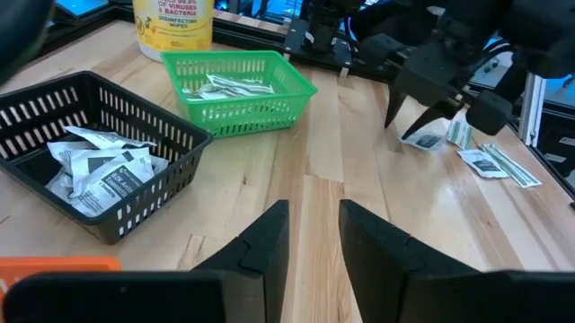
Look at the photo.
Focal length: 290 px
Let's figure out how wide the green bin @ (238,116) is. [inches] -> Close to 6.1 inches.
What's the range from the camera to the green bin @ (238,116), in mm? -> Depth: 316 millimeters.
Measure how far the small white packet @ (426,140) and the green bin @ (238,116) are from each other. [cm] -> I get 27.8 centimeters.
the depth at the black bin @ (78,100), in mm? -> About 280 millimeters from the camera.
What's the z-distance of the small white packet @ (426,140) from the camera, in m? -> About 0.424 meters.
